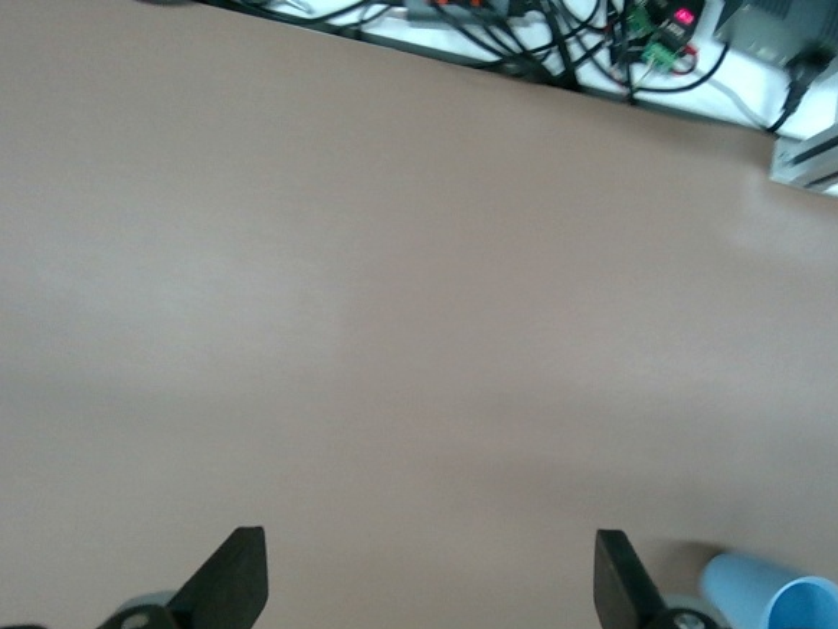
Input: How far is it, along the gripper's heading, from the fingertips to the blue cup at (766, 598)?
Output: 26.7 cm forward.
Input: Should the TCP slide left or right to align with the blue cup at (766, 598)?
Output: Right, I think.
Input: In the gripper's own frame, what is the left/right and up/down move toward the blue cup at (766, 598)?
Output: Shift 25.2 cm right and 16.0 cm down.
